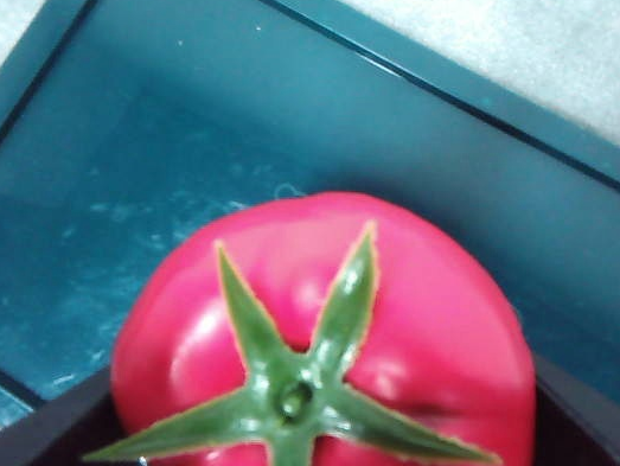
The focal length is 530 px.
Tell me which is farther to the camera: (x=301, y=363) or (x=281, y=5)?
(x=281, y=5)

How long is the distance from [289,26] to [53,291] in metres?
0.108

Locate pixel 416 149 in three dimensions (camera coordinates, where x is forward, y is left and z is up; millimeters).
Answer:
(161, -32, 25)

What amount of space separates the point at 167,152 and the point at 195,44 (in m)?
0.036

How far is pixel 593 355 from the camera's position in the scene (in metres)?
0.149

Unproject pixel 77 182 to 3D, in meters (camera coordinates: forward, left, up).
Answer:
(0.167, 0.071, 0.016)

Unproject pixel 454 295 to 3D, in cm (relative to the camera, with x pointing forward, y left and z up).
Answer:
(8.9, -2.4, -1.1)

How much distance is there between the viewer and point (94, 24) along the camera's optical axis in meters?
0.173

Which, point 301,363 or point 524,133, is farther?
point 524,133

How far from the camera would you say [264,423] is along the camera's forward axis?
0.082 meters

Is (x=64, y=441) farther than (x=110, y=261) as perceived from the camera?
No

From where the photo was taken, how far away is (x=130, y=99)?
0.555ft

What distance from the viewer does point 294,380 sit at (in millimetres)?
83

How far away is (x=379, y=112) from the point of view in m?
0.163

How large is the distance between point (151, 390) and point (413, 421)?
43 mm

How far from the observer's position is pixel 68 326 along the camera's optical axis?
16.1cm

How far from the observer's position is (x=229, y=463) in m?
0.087

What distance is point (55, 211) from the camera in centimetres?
16.6

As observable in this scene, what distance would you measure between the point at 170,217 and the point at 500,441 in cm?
11.3

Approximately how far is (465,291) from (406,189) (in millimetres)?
74
